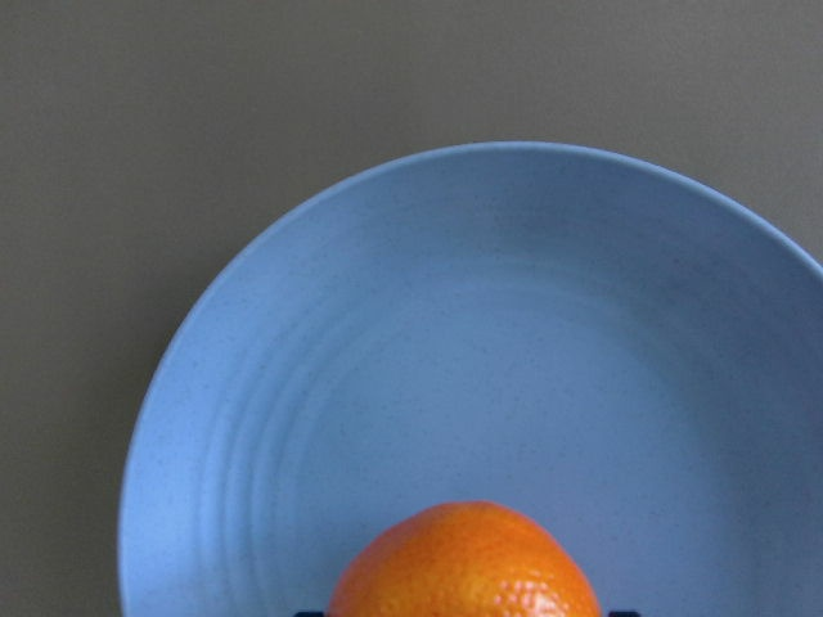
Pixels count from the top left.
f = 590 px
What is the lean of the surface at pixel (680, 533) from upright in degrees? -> 88
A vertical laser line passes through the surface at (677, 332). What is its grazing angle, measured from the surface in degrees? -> 66
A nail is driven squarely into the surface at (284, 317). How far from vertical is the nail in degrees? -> 38
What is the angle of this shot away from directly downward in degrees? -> 11
